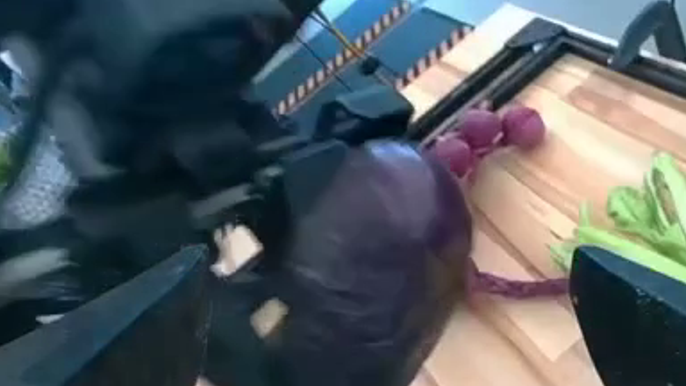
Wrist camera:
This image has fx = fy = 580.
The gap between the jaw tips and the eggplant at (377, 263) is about 6 centimeters.
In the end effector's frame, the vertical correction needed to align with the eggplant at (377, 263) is 3 centimeters down.
